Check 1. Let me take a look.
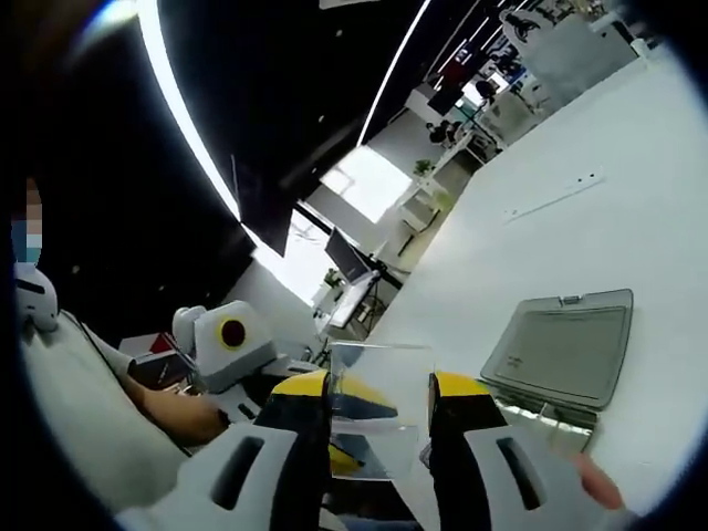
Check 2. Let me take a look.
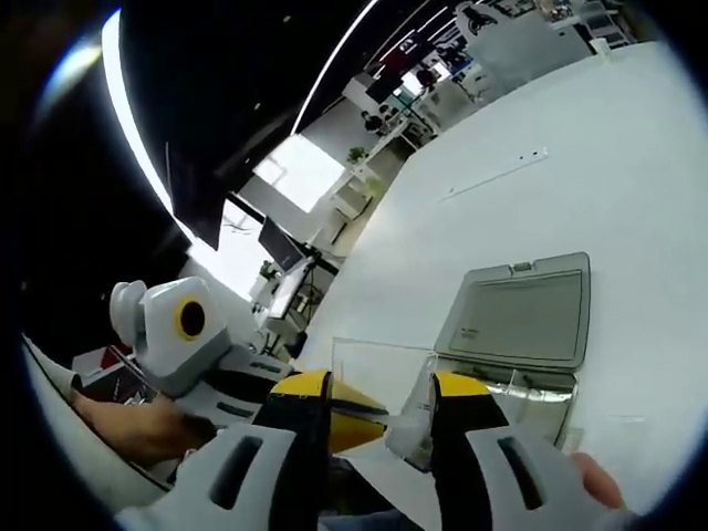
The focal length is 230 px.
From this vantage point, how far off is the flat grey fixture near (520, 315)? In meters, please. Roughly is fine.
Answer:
About 0.21 m
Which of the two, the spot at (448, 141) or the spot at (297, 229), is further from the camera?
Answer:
The spot at (297, 229)
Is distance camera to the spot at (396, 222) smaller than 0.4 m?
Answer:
No
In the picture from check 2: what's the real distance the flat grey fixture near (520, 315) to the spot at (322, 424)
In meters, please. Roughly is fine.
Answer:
About 0.22 m
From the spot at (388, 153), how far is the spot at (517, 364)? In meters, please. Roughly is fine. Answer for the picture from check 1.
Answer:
About 5.39 m
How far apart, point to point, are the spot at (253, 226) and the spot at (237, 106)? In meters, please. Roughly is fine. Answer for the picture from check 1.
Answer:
About 1.82 m
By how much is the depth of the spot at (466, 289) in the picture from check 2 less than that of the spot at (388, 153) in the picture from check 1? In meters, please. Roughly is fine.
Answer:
4.56 m
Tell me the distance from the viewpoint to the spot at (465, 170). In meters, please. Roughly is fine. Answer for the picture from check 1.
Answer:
About 3.69 m
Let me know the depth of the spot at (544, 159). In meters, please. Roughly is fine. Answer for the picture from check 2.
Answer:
About 0.30 m
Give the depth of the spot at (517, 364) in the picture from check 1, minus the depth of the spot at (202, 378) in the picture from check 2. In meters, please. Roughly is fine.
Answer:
0.10 m
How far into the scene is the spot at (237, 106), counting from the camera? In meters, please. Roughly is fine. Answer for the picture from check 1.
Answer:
About 1.71 m
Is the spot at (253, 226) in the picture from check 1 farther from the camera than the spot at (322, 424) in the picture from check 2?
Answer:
Yes
